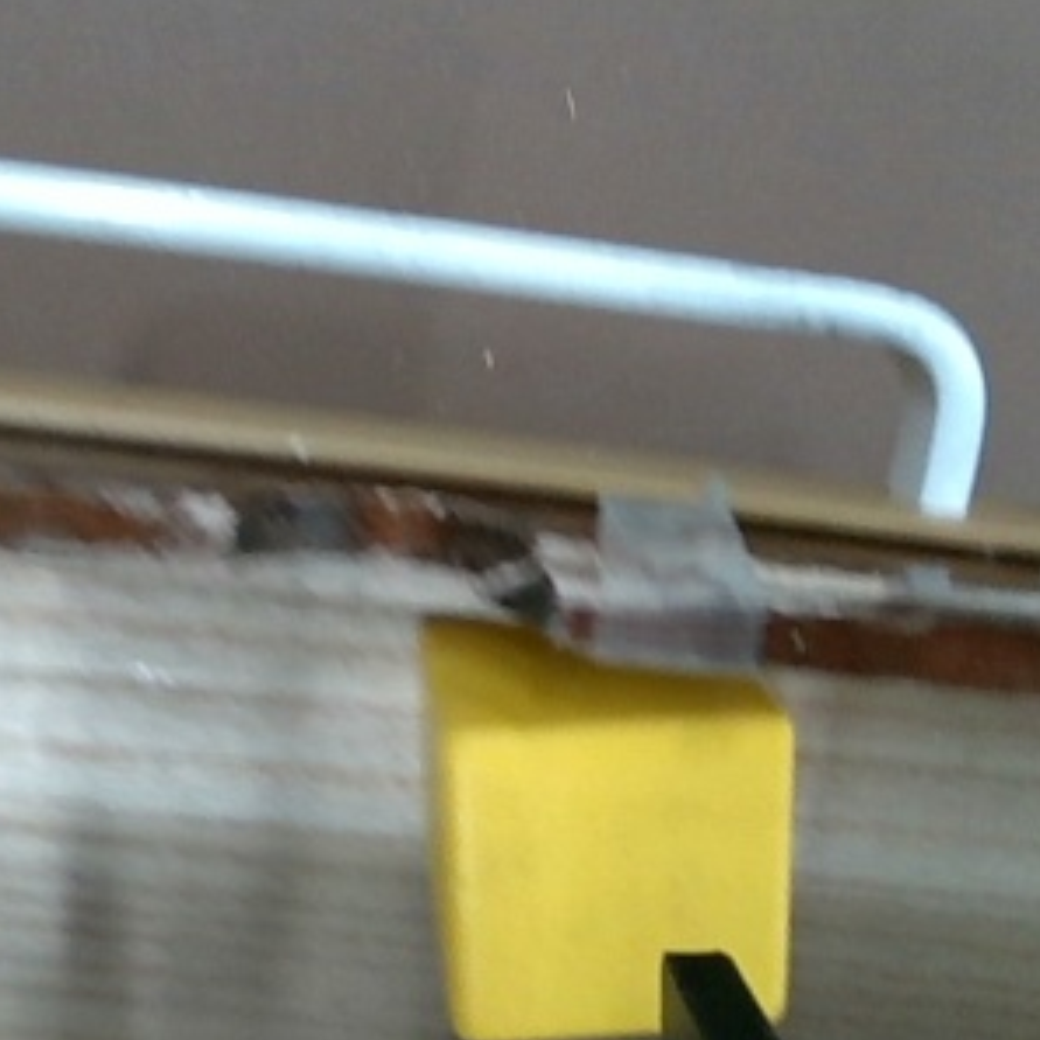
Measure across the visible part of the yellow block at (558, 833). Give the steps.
Real size ≈ 4.9 cm
Edges: (432, 833), (793, 833)
Size in the image = 793 − 432 = 361 px
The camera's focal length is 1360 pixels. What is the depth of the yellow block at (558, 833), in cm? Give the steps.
Depth = focal length × real size / size in the image = 1360 × 4.9 / 361 = 18.5 cm
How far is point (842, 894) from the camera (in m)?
0.24
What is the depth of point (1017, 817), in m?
0.24
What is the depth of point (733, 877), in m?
0.18
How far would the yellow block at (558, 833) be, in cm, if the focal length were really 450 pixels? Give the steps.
Depth = focal length × real size / size in the image = 450 × 4.9 / 361 = 6.1 cm
